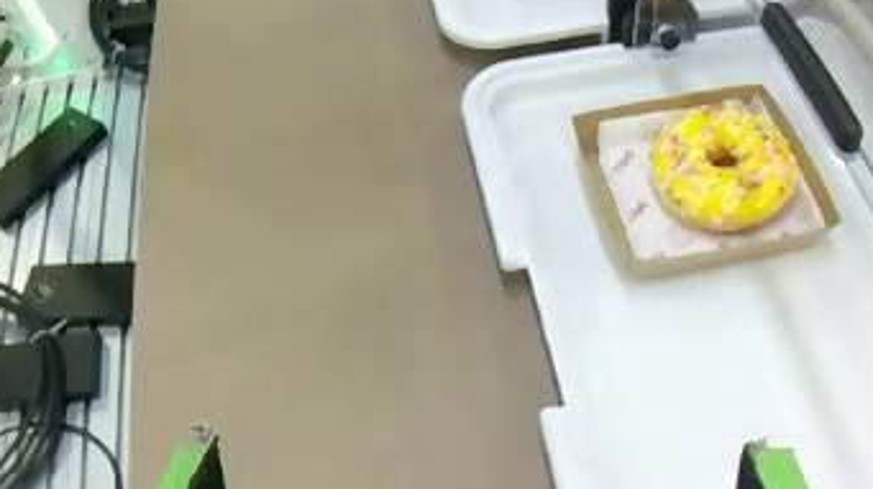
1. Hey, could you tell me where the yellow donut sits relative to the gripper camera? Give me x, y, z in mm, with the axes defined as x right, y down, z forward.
(192, -30, 598)
